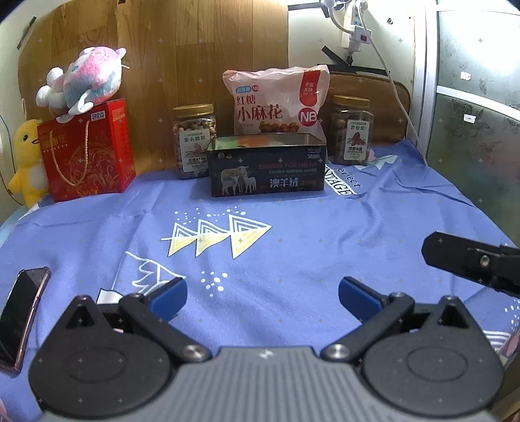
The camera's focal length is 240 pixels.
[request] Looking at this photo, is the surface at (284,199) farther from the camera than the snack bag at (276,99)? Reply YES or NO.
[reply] NO
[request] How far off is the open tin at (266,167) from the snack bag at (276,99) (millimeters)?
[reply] 183 millimeters
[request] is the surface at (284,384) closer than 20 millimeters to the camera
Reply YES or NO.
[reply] NO
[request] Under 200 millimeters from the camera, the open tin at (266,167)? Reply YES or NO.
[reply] NO
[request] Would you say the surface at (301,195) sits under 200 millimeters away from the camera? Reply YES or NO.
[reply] NO
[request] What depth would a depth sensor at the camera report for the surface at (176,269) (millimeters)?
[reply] 250 millimeters
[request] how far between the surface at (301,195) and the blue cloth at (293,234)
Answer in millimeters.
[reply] 120 millimeters
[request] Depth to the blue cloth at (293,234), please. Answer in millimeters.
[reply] 303 millimeters
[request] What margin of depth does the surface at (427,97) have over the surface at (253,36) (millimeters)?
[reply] 86 millimeters
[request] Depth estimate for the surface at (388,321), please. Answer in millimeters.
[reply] 67 millimeters
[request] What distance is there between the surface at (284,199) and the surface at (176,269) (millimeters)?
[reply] 208 millimeters
